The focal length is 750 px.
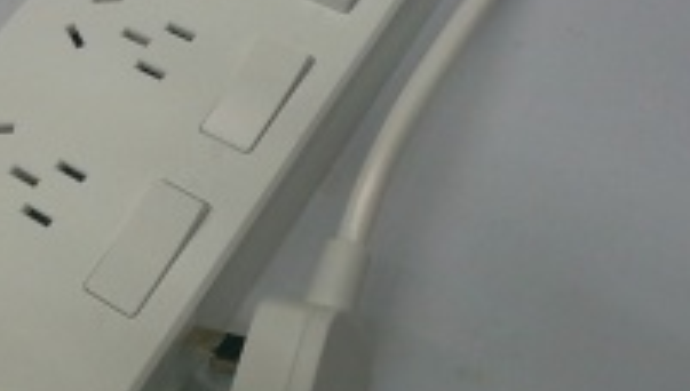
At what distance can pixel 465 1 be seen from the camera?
0.642 feet

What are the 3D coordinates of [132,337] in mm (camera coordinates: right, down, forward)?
(-43, 29, 147)

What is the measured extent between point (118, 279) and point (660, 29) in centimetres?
15.5

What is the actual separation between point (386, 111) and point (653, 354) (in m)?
0.087

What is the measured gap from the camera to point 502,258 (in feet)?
0.594

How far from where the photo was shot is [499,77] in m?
0.204

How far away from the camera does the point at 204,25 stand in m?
0.183

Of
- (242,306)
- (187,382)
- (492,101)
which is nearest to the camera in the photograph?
(187,382)

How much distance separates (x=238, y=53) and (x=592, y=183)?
0.091 meters

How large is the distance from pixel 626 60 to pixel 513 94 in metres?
0.031

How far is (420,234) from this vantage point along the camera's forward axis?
18.4 cm

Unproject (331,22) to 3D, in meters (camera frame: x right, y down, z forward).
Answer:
(-0.004, -0.041, 0.183)

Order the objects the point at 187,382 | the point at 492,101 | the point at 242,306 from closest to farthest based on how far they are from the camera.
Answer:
the point at 187,382
the point at 242,306
the point at 492,101

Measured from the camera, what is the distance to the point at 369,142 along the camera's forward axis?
0.197m

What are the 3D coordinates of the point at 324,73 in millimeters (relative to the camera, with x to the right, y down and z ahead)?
(-5, -28, 176)

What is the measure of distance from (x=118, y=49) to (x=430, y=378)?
0.354ft

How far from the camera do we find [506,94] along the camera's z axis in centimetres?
20.2

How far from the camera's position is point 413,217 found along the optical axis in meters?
0.186

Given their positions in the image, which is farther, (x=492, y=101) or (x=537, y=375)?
(x=492, y=101)

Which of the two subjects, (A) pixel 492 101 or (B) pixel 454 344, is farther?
(A) pixel 492 101

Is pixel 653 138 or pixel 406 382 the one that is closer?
pixel 406 382

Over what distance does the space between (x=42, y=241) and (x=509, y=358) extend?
0.107 m

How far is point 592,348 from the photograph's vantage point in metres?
0.171
